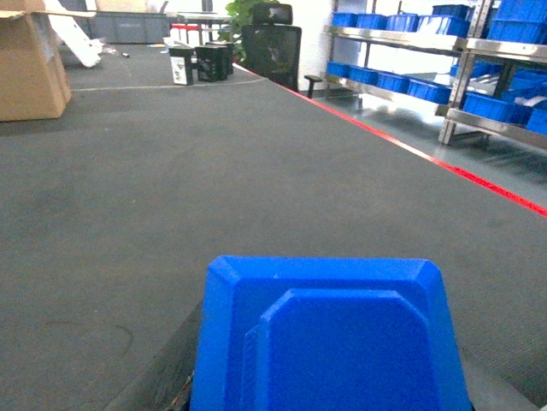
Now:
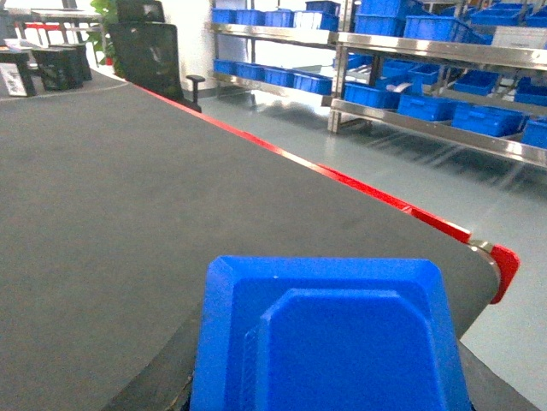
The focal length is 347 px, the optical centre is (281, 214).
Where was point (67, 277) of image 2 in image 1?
[249, 228]
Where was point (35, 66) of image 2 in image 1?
[195, 60]
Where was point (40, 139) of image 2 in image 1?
[203, 120]
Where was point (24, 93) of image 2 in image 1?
[185, 82]
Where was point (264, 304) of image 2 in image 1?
on the gripper
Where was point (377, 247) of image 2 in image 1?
[526, 249]
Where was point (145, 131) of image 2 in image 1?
[286, 121]
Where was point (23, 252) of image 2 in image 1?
[212, 204]
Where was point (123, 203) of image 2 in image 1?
[280, 178]
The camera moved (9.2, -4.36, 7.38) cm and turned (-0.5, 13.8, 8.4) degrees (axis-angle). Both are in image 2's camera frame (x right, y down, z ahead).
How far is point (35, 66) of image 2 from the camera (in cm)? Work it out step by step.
Same point in image 1: (195, 60)
Lens distortion: small
With the camera's turn undone = (195, 60) rotated by (0.5, -13.8, -8.4) degrees = (73, 62)
Shift in x = 73 - 35 = 38 px
Pixels from centre = 73 - 281 = -208 px
Depth = (focal length * move right - pixels from centre * move ahead) / shift = (347 * 9.2 - (-208) * 7.38) / 38 = (3192.4 - (-1535.04)) / 38 = 4727.44 / 38 = 124.4 cm
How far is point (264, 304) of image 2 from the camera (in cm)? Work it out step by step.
Same point in image 1: it moves with the camera, so can't triangulate
Estimated depth ~ 6.6 cm
